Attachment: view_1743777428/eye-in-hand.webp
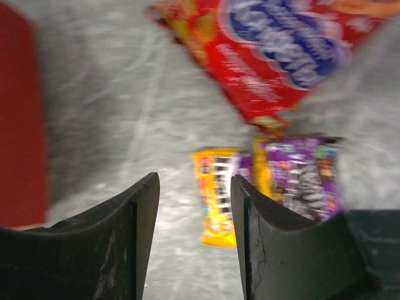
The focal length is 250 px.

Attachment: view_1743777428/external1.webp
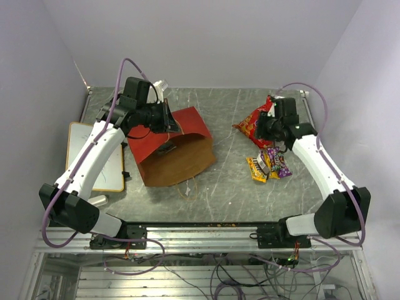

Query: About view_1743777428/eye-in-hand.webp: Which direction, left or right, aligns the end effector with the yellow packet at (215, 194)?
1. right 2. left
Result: 1
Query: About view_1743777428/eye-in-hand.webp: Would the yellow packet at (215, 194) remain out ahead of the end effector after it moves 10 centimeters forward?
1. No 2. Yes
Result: 1
